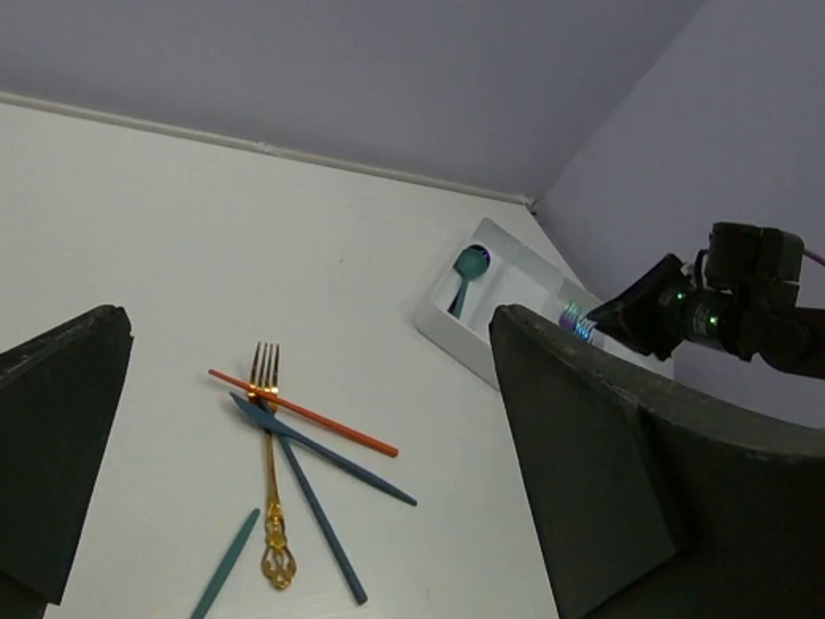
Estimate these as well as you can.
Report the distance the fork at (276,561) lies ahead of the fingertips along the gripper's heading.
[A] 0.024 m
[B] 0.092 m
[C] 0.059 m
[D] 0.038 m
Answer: A
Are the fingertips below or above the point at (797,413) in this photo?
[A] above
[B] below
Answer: A
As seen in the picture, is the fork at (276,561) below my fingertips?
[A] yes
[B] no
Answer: A
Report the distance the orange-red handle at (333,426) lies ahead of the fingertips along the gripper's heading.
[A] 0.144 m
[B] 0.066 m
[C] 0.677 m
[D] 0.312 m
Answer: A
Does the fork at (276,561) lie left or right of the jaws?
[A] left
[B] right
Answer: A
